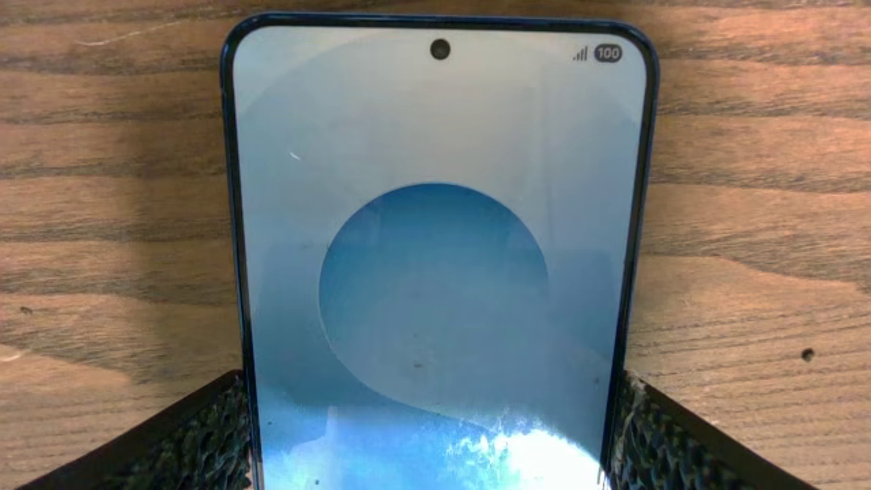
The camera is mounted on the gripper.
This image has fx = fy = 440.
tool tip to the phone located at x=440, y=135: 6 cm.
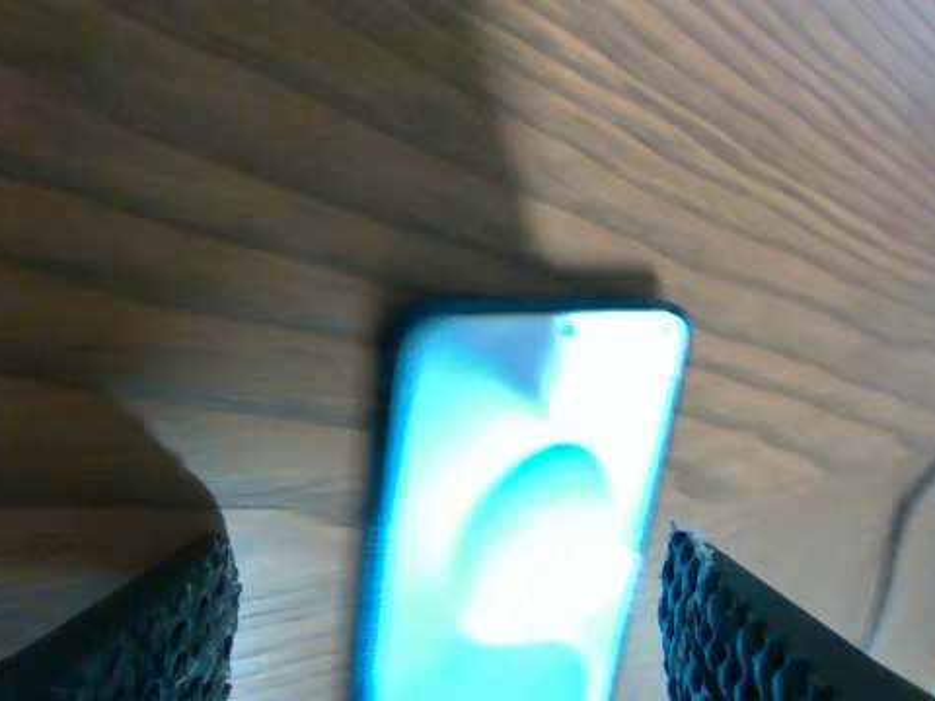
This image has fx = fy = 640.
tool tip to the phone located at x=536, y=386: 4 cm.
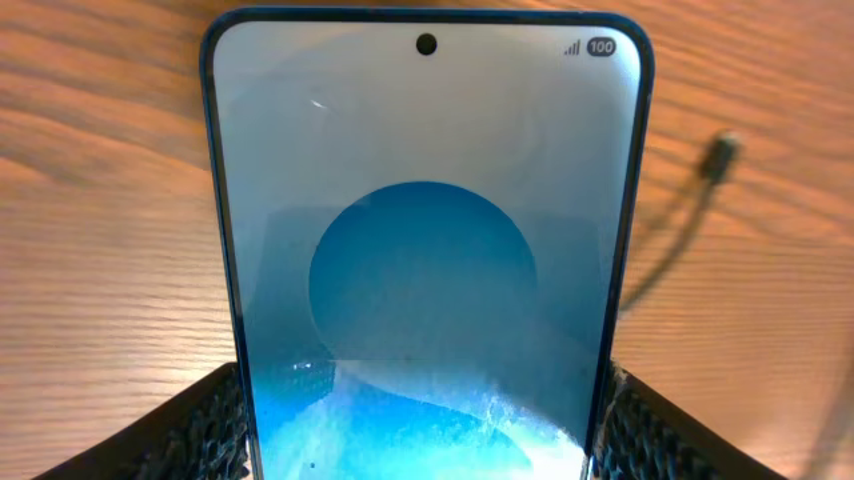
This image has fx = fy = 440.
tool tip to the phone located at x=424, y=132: 6 cm.
